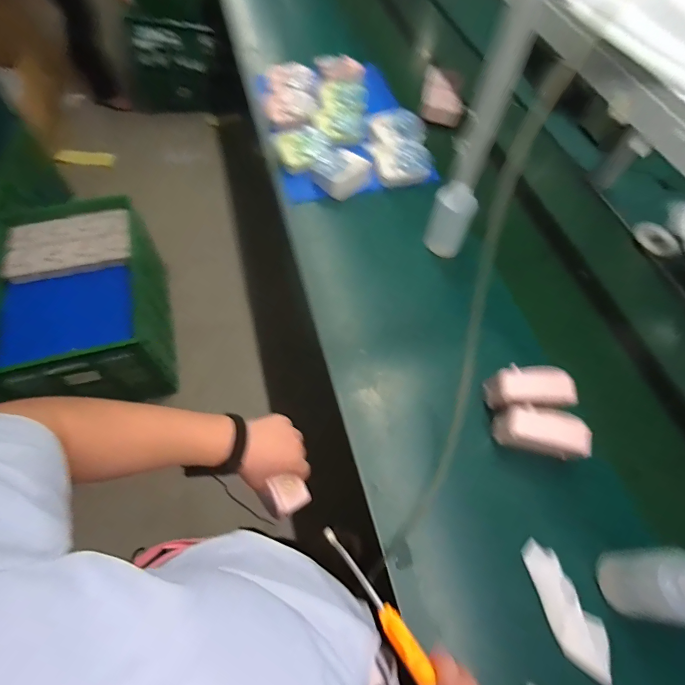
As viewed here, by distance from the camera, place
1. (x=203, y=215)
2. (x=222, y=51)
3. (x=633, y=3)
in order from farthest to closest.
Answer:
(x=222, y=51), (x=203, y=215), (x=633, y=3)

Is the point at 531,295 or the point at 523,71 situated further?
the point at 531,295

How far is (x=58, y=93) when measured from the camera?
2.032 meters

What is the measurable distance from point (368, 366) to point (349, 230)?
0.386 meters

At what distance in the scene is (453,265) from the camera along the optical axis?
3.354ft

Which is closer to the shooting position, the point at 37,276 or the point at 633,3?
the point at 633,3

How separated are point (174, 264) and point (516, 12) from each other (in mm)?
1463

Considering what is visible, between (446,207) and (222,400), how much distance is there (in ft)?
3.083

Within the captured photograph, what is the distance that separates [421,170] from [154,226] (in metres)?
1.205

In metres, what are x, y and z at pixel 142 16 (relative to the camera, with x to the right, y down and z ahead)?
(-0.915, -1.498, 1.818)

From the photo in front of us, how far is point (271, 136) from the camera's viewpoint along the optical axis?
103.5 cm

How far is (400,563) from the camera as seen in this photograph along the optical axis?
0.622m

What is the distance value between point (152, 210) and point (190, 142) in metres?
0.527

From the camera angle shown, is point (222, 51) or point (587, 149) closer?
point (587, 149)

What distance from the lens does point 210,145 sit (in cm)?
199.9

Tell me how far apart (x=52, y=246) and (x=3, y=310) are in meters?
0.255

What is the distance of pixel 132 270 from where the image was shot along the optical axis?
1.303 metres

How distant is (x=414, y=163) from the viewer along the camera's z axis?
103.9 cm

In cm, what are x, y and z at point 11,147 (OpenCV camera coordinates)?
(-118.5, -69.8, 141.7)

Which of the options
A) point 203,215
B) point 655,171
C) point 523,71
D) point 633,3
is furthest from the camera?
point 203,215

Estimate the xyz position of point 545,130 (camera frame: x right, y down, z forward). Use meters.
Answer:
(0.625, -0.651, 1.217)

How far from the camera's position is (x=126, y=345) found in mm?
1202

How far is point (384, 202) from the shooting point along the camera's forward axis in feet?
3.435
